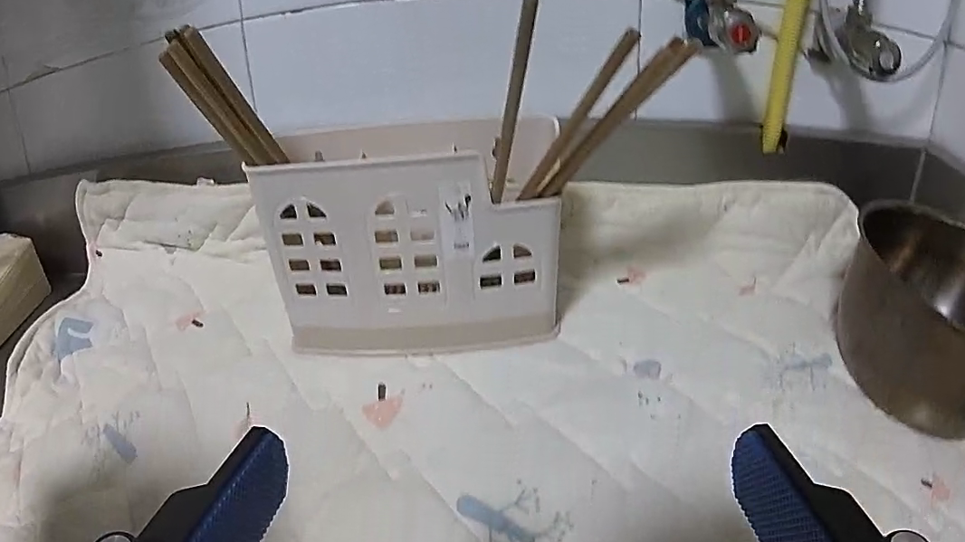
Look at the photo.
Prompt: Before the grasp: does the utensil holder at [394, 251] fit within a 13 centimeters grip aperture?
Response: no

